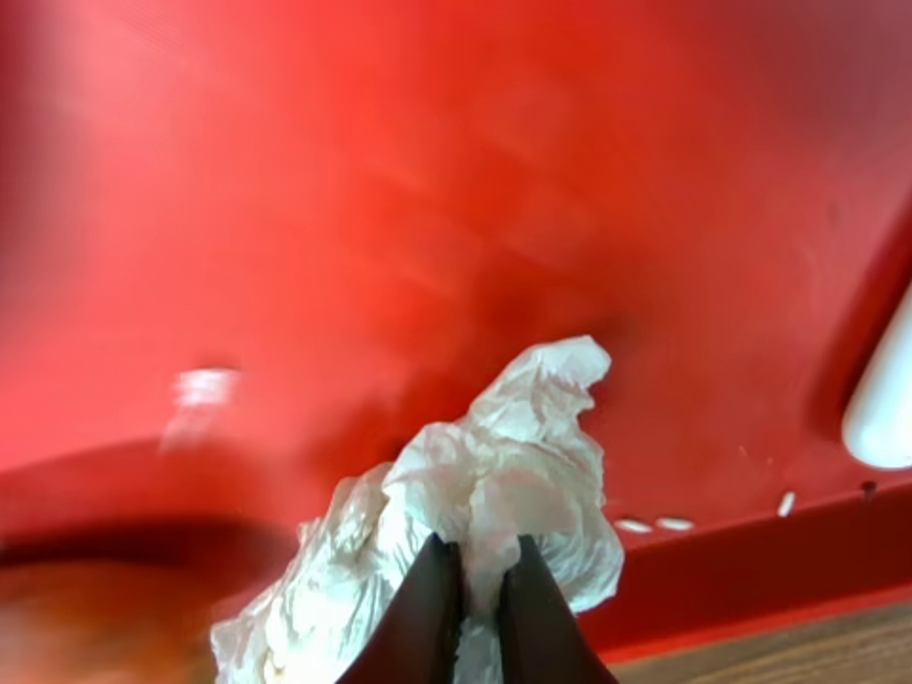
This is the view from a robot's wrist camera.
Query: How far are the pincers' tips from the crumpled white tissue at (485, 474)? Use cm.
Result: 1.5 centimetres.
